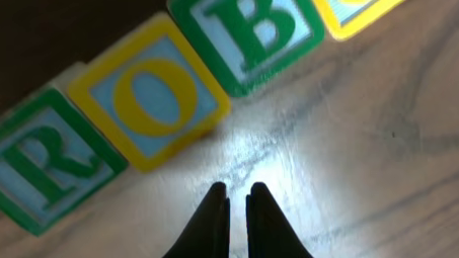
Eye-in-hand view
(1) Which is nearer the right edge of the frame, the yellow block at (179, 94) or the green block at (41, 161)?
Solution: The yellow block
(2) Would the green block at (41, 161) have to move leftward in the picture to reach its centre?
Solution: No
